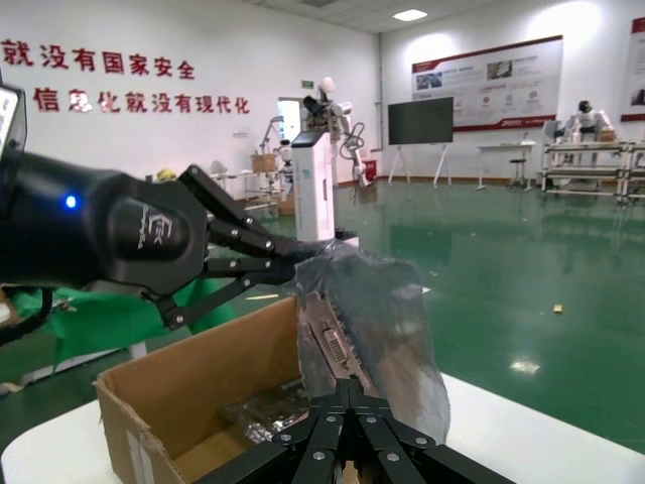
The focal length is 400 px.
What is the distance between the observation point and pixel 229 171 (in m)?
5.990

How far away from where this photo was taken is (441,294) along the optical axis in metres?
2.797

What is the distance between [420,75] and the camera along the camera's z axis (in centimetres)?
673.0

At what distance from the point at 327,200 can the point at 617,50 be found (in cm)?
483.8

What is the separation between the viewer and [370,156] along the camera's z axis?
7589 millimetres

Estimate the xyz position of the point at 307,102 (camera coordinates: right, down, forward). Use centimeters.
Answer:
(-14.6, -124.3, 344.8)

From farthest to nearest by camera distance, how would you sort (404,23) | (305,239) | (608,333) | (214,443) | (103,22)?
(404,23) → (103,22) → (305,239) → (608,333) → (214,443)

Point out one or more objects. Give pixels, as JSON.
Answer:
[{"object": "dark graphics card", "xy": [338, 348]}]

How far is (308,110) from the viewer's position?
345.8 centimetres

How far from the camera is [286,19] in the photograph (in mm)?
6108

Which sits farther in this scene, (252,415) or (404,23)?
(404,23)

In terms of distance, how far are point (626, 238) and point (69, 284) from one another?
4.679m

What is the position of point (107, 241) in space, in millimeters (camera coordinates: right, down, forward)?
(-122, -2, 220)

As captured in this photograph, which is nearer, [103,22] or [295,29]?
[103,22]

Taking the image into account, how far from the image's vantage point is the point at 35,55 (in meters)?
4.409

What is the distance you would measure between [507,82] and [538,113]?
2.248 feet

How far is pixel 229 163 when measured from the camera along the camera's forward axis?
5.994 metres

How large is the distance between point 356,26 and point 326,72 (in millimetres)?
939
